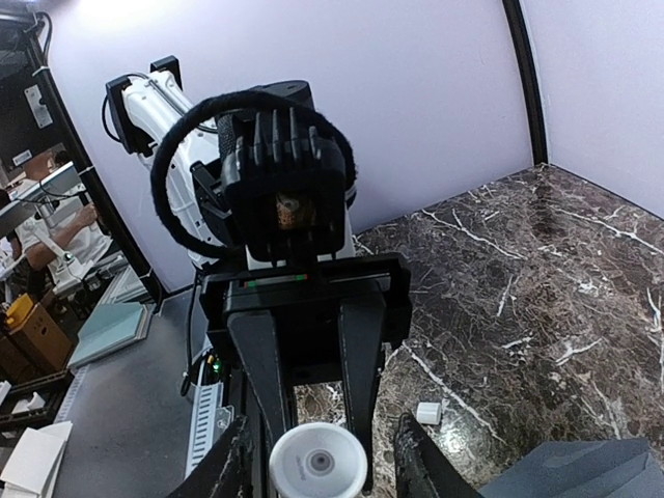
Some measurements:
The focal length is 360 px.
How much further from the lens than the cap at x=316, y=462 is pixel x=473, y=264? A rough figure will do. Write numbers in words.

forty-five centimetres

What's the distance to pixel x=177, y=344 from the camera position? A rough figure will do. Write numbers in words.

sixty-two centimetres

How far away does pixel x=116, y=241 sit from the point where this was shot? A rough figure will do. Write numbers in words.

seventy-two centimetres

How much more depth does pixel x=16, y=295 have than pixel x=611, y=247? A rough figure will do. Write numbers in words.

two hundred five centimetres

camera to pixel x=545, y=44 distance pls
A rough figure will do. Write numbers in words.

fifty-eight centimetres

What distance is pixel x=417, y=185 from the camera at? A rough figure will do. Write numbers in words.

seventy-six centimetres

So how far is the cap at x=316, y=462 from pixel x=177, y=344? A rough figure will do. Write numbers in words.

sixty-two centimetres

